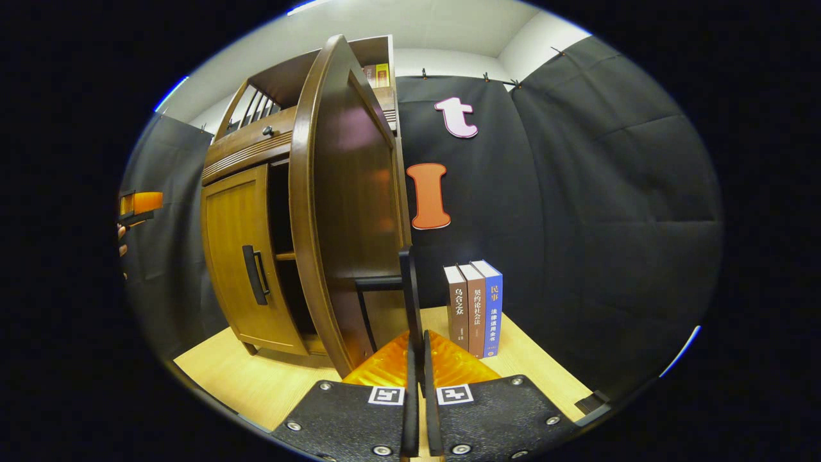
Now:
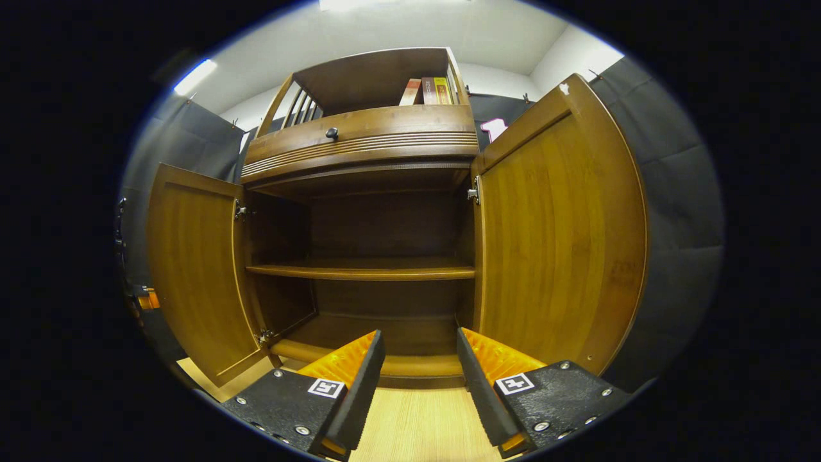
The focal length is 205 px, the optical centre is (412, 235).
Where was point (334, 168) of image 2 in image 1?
[269, 162]
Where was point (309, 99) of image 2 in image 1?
[265, 98]
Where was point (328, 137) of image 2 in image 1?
[265, 134]
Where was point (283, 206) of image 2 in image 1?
hidden
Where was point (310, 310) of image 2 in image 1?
hidden
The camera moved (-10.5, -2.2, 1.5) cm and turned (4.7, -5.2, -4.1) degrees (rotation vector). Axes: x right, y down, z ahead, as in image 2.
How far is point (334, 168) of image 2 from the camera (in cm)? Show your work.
Match in image 1: (269, 162)
Lens distortion: too large to triangulate
Depth by eye: about 35.4 cm
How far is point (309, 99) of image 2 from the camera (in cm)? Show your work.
Match in image 1: (265, 98)
Lens distortion: too large to triangulate
Depth by eye: about 61.0 cm
